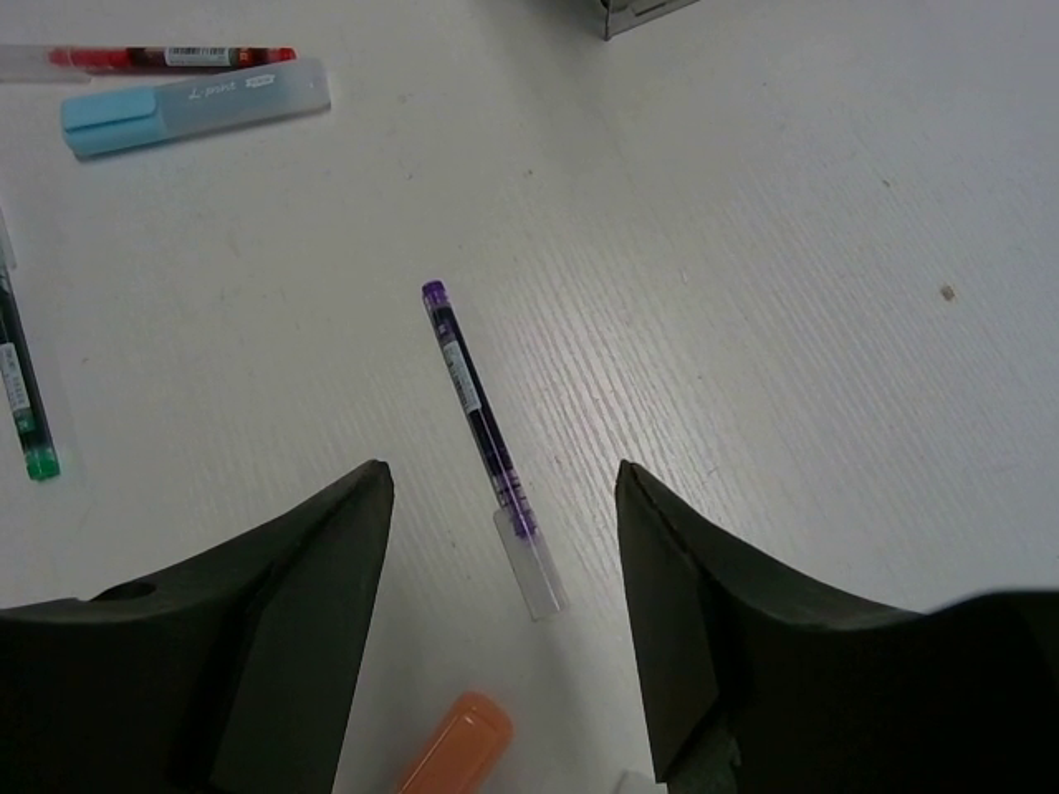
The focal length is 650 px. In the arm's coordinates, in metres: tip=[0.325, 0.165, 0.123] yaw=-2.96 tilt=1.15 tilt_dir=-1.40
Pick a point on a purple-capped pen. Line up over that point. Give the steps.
Purple-capped pen: pixel (517, 521)
Spot straight below the gripper: (512, 520)
Gap right in the picture ≈ 0.002 m
Gap up in the picture ≈ 0.000 m
Picture right, in the arm's axes = (cos(yaw), sin(yaw)) = (cos(-2.96), sin(-2.96)) = (-0.984, -0.181)
Picture up, in the arm's axes = (-sin(yaw), cos(yaw)) = (0.181, -0.984)
Move = gap right × picture right + gap up × picture up = 0.002 × (-0.984, -0.181) + 0.000 × (0.181, -0.984) = (-0.002, 0.000) m
New position = tip + move = (0.325, 0.165) + (-0.002, 0.000) = (0.323, 0.165) m
Length of the move = √((-0.002)² + 0.000²) = 0.002 m
Lined up to begin with (within 0.02 m)? 0.002 < 0.02, so yes
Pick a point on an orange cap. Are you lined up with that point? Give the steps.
Orange cap: pixel (469, 743)
Spot straight below the gripper: (512, 520)
Gap right in the picture ≈ -0.013 m
Gap up in the picture ≈ -0.078 m
Picture right, in the arm's axes = (cos(yaw), sin(yaw)) = (cos(-2.96), sin(-2.96)) = (-0.984, -0.181)
Picture up, in the arm's axes = (-sin(yaw), cos(yaw)) = (0.181, -0.984)
Move = gap right × picture right + gap up × picture up = -0.013 × (-0.984, -0.181) + (-0.078) × (0.181, -0.984) = (-0.001, 0.079) m
New position = tip + move = (0.325, 0.165) + (-0.001, 0.079) = (0.324, 0.244) m
Length of the move = √((-0.001)² + 0.079²) = 0.079 m
Lined up (within 0.02 m)? 0.079 ≥ 0.02, so no
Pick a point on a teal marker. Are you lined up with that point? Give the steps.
Teal marker: pixel (17, 368)
Spot straight below the gripper: (512, 520)
Gap right in the picture ≈ -0.205 m
Gap up in the picture ≈ 0.060 m
Picture right, in the arm's axes = (cos(yaw), sin(yaw)) = (cos(-2.96), sin(-2.96)) = (-0.984, -0.181)
Picture up, in the arm's axes = (-sin(yaw), cos(yaw)) = (0.181, -0.984)
Move = gap right × picture right + gap up × picture up = -0.205 × (-0.984, -0.181) + 0.060 × (0.181, -0.984) = (0.213, -0.022) m
New position = tip + move = (0.325, 0.165) + (0.213, -0.022) = (0.538, 0.143) m
Length of the move = √(0.213² + (-0.022)²) = 0.214 m
Lined up (within 0.02 m)? 0.214 ≥ 0.02, so no
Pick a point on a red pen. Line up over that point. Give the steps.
Red pen: pixel (116, 58)
Spot straight below the gripper: (512, 520)
Gap right in the picture ≈ -0.186 m
Gap up in the picture ≈ 0.210 m
Picture right, in the arm's axes = (cos(yaw), sin(yaw)) = (cos(-2.96), sin(-2.96)) = (-0.984, -0.181)
Picture up, in the arm's axes = (-sin(yaw), cos(yaw)) = (0.181, -0.984)
Move = gap right × picture right + gap up × picture up = -0.186 × (-0.984, -0.181) + 0.210 × (0.181, -0.984) = (0.221, -0.173) m
New position = tip + move = (0.325, 0.165) + (0.221, -0.173) = (0.546, -0.008) m
Length of the move = √(0.221² + (-0.173)²) = 0.281 m
Lined up to begin with (within 0.02 m)? 0.281 ≥ 0.02, so no
